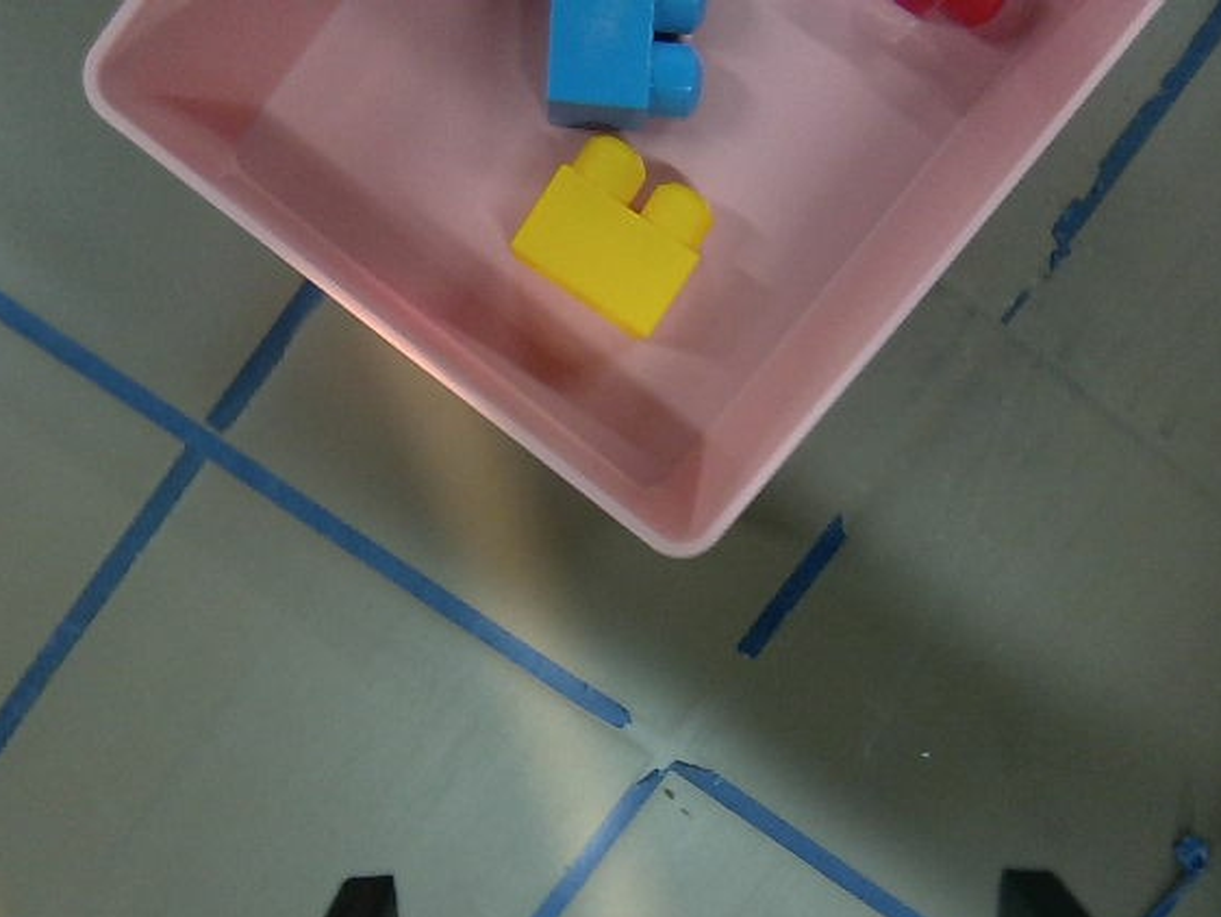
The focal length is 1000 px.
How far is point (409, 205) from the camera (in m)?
0.409
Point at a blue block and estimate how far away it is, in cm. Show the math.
Position in the image: (615, 74)
Edge pixels: (550, 64), (700, 64)
Size in pixels = 700 - 550 = 150 px
True size: about 5.7 cm
Distance = focal length * true size / size in pixels = 1000 * 5.7 / 150 = 38.0 cm
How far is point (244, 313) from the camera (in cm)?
41.3
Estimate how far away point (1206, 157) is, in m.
0.436
